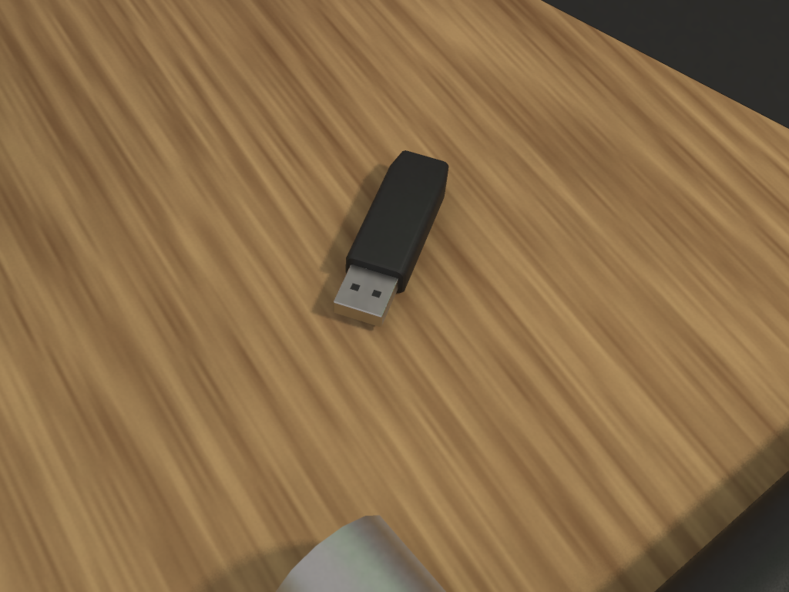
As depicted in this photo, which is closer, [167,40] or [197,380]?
[197,380]

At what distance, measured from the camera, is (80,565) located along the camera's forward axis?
216 millimetres

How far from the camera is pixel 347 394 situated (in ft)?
0.795

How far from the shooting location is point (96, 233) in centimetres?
26.6

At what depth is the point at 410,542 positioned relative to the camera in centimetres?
22.3

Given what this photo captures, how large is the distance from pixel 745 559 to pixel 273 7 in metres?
0.206

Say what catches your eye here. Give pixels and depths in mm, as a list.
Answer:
- plug (391, 237): 258 mm

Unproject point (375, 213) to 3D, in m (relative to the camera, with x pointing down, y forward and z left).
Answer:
(-0.020, 0.262, 0.005)

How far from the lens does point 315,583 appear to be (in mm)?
191

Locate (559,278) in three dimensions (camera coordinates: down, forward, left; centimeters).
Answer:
(-0.4, 26.5, -4.0)

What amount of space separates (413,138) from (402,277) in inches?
2.08

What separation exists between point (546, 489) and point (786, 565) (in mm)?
53

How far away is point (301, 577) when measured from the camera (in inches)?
7.54

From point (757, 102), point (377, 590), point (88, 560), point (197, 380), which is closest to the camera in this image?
point (377, 590)

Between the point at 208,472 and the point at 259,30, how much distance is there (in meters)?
0.141

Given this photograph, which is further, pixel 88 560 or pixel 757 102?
pixel 757 102

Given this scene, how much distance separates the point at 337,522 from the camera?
0.224 meters

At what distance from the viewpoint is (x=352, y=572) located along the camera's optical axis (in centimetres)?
19.0
